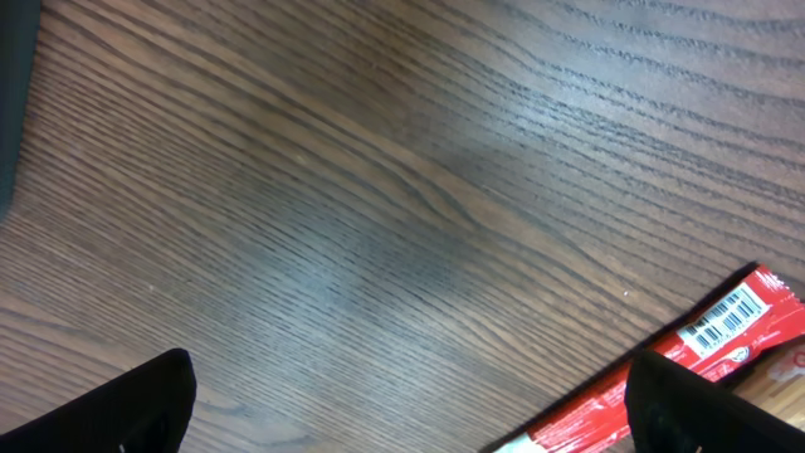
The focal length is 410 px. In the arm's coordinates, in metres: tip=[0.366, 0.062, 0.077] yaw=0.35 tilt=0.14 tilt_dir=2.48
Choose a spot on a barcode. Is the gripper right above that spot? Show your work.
Barcode: at (728, 316)
Going straight down, the gripper lands at: (417, 241)
Offset right in the image ≈ 0.132 m
Offset up in the image ≈ -0.026 m
Image right, in the arm's axes = (cos(yaw), sin(yaw)) = (cos(0.35), sin(0.35)) = (0.939, 0.343)
Image up, in the arm's axes = (-sin(yaw), cos(yaw)) = (-0.343, 0.939)
Move = offset right × image right + offset up × image up = 0.132 × (0.939, 0.343) + (-0.026) × (-0.343, 0.939) = (0.133, 0.021) m
New position = tip + move = (0.366, 0.062) + (0.133, 0.021) = (0.499, 0.083) m
Distance to move = √(0.133² + 0.021²) = 0.135 m
Lined up (within 0.02 m)? 0.135 ≥ 0.02, so no
